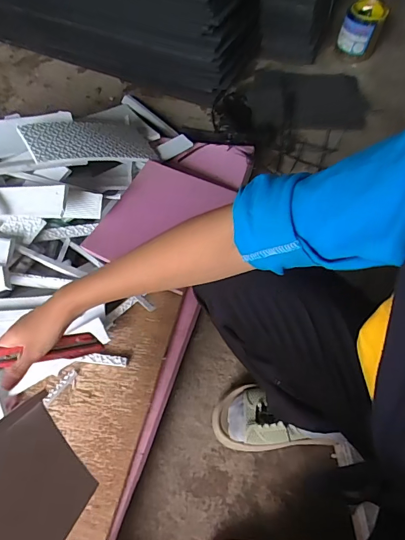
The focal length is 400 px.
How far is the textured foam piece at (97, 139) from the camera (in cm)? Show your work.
Endpoints: (23, 141), (147, 140)
Physical size ≈ 26.2 cm
Apparent size = √((147 - 23)² + (141 - 140)²) = 124 px
Depth = focal length · physical size / apparent size = 400 · 26.2 / 124 = 84.5 cm
